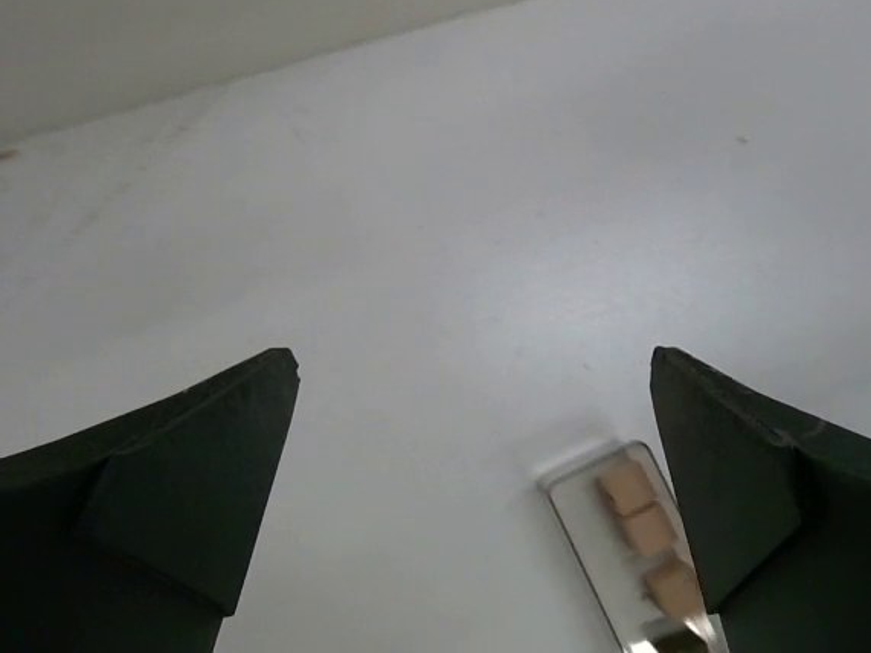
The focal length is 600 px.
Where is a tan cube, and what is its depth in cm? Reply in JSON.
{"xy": [629, 488], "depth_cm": 45.5}
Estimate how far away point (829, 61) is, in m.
0.550
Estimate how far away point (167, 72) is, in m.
0.487
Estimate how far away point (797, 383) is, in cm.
48.8
